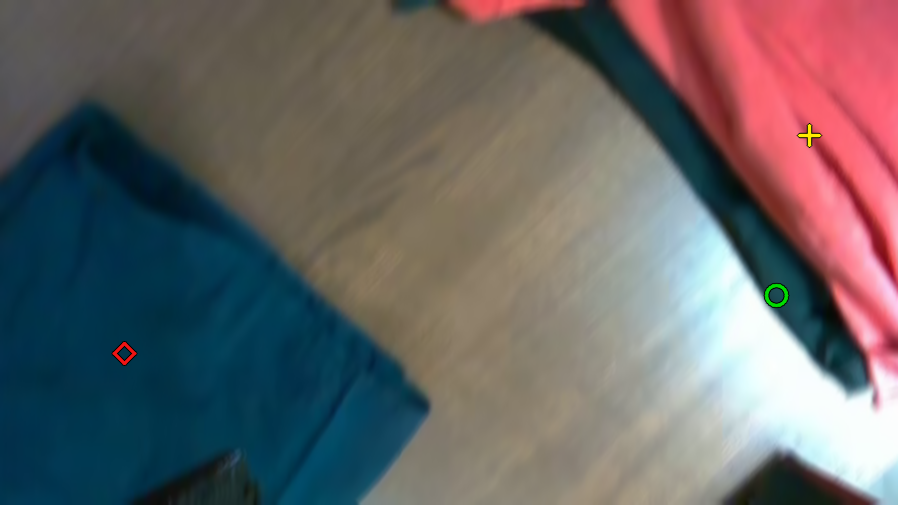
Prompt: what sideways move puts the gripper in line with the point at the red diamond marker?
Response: Left 250mm.

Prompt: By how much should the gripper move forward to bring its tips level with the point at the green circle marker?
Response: 253mm.

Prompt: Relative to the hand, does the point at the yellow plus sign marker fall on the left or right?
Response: Right.

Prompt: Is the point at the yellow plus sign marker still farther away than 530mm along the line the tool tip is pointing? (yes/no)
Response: No.

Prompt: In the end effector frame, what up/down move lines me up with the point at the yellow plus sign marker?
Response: Up 18mm.

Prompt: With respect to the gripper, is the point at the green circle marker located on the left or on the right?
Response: Right.

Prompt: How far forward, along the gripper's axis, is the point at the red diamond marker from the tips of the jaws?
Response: 228mm.

